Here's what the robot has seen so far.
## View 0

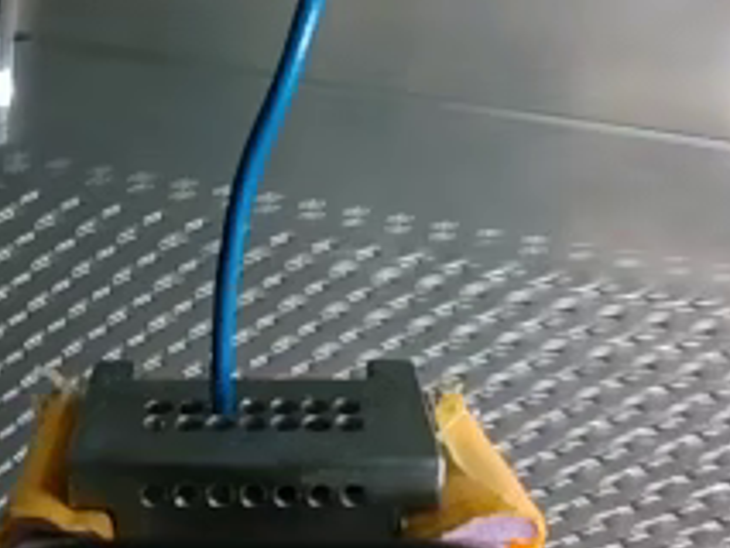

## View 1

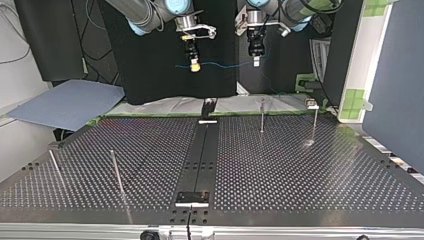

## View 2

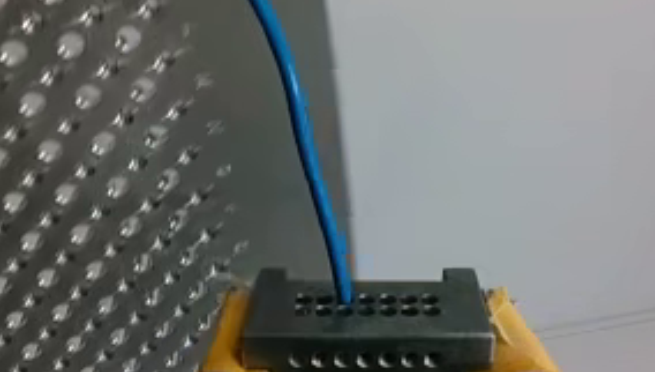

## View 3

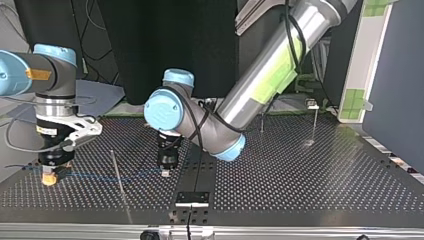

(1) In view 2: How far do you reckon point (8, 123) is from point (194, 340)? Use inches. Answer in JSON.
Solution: {"value_in": 5.1}
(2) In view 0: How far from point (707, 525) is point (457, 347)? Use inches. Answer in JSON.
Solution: {"value_in": 5.6}
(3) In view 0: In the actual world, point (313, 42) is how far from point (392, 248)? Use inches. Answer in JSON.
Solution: {"value_in": 3.8}
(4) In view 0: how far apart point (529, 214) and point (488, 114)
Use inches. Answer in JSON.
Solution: {"value_in": 1.9}
